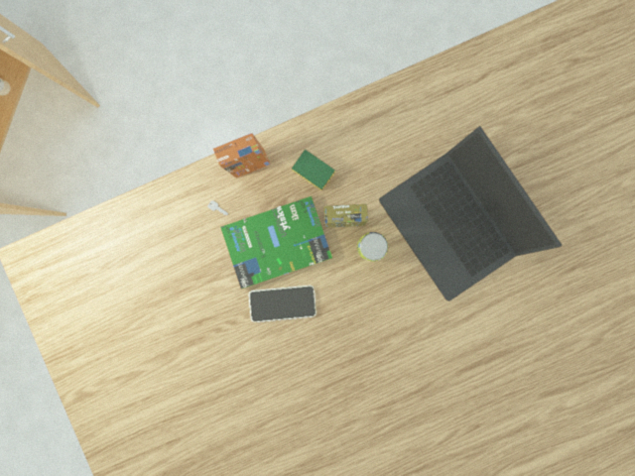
how far is it the phone at x=282, y=303 to the box at x=345, y=215
Round it.
0.3 m
what is distance of the spot at x=95, y=360 to the camera
Round it.
1.3 m
The book at x=276, y=242 vs the box at x=345, y=215, which is nearer the lens?
the box
How far off is the laptop at x=466, y=215 from whoever took this picture? Round it.
1.3 m
From where this photo was taken, how far away is the phone at x=282, y=303? Round it.
1.3 m
Please verify whether the lens is less than 4 m from the spot at x=212, y=140.
yes
How far does the camera sit from the spot at x=429, y=264? Round it.
1.3 m
